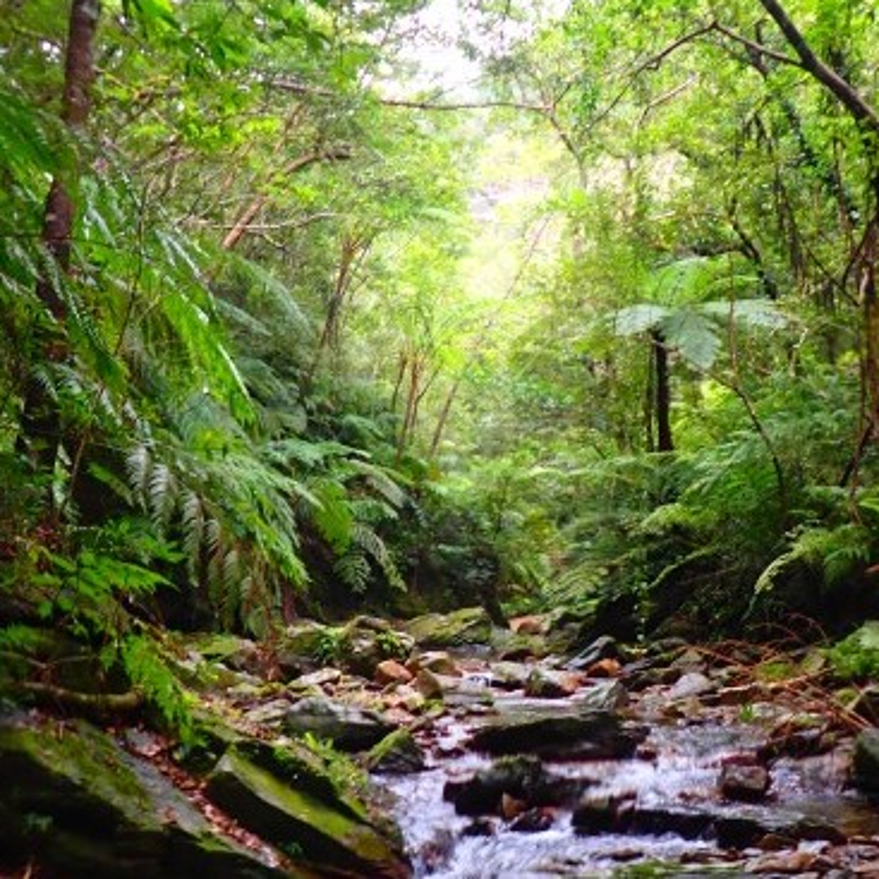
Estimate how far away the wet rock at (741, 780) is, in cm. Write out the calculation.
Endpoints: (716, 781), (772, 784)
True size: about 27.0 cm
Size in the image = sqrt((772 - 716)^2 + (784 - 781)^2) = 56 px
Focal length: about 980 px
Depth = focal length * true size / size in the image = 980 * 27.0 / 56 = 472.5 cm
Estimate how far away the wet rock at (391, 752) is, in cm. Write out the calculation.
Endpoints: (364, 755), (425, 754)
True size: about 33.0 cm
Size in the image = sqrt((425 - 364)^2 + (755 - 754)^2) = 61 px
Depth = focal length * true size / size in the image = 980 * 33.0 / 61 = 530.2 cm
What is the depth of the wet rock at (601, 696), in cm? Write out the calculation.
Endpoints: (577, 696), (627, 699)
True size: about 35.7 cm
Size in the image = sqrt((627 - 577)^2 + (699 - 696)^2) = 50 px
Depth = focal length * true size / size in the image = 980 * 35.7 / 50 = 699.7 cm
